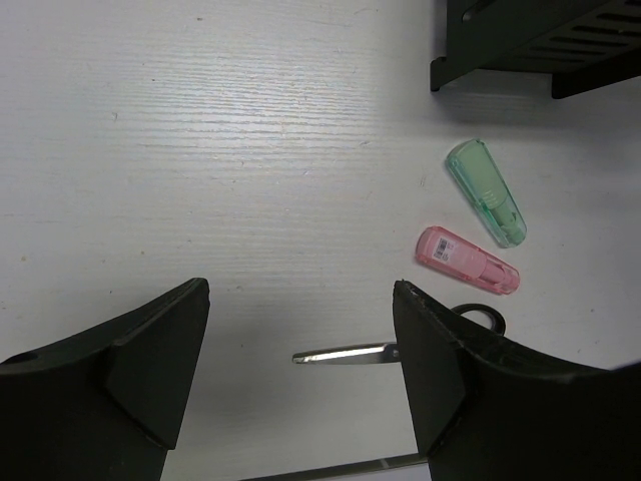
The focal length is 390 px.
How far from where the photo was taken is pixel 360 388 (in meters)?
0.28

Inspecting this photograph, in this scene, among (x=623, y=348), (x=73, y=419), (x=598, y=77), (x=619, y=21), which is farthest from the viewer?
(x=623, y=348)

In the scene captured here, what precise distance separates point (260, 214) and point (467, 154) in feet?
0.47

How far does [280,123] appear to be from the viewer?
24.4 centimetres

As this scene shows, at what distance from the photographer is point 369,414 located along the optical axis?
0.28 metres

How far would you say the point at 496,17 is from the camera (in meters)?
0.20

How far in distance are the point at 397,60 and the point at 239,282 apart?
6.95 inches

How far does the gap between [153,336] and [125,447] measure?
0.084 feet

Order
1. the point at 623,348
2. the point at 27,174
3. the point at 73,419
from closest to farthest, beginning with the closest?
1. the point at 73,419
2. the point at 27,174
3. the point at 623,348

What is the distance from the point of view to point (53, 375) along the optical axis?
0.207ft

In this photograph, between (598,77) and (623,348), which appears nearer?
(598,77)

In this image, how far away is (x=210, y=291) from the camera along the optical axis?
24.6 cm

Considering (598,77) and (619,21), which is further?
(598,77)

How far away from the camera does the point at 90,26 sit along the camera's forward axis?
215 millimetres

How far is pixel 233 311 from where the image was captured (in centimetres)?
25.0

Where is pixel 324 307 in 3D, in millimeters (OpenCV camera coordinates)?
(7, 42, 264)

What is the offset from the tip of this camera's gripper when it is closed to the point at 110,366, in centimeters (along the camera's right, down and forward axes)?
(-3.6, 0.8, -7.0)

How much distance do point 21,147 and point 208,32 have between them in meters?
0.12

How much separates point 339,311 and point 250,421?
9.4 cm

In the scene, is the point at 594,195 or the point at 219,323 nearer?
the point at 219,323

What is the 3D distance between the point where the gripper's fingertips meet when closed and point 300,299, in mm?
112

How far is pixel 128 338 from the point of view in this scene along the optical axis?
0.09 m

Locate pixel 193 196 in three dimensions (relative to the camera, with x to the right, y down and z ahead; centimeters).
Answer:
(-7.2, -2.9, 23.7)

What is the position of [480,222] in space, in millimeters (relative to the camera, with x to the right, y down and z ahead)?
(121, -16, 284)

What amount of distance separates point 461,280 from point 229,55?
0.709 feet

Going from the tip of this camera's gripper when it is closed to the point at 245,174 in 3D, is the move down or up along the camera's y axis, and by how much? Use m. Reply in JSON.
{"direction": "up", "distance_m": 0.060}

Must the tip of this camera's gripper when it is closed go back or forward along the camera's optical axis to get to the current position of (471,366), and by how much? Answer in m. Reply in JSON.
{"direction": "back", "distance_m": 0.075}
